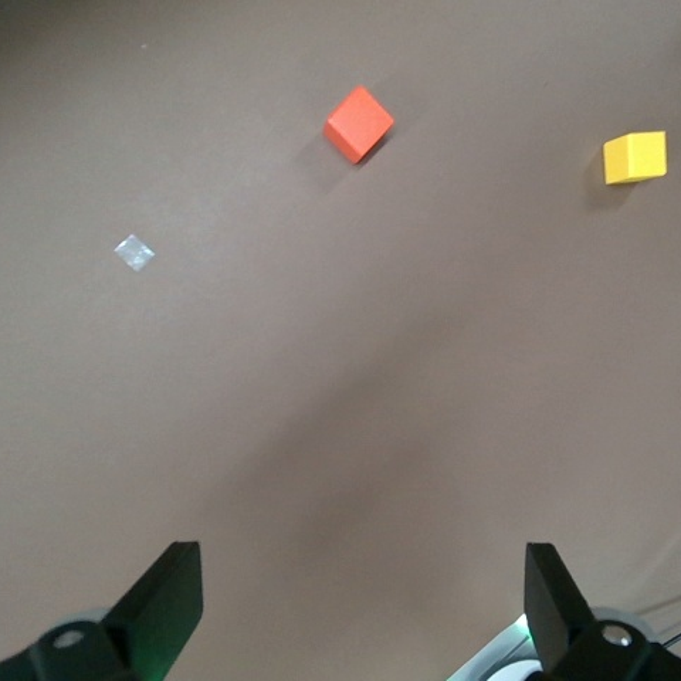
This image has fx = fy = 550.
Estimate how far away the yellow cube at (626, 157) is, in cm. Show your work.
Physical span ≈ 6.6 cm
Endpoints: (605, 160), (665, 154)
Span in pixels = sqrt((665 - 605)^2 + (160 - 154)^2) = 60 px
Distance from the camera = focal length * physical span / span in pixels = 550 * 6.6 / 60 = 60.5 cm
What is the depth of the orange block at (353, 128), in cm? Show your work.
Physical span ≈ 5.9 cm
Endpoints: (336, 146), (378, 103)
Span in pixels = sqrt((378 - 336)^2 + (146 - 103)^2) = 60 px
Distance from the camera = focal length * physical span / span in pixels = 550 * 5.9 / 60 = 54.1 cm
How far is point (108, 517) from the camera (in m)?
0.576
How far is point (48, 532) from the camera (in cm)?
56.4
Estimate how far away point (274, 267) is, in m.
0.585
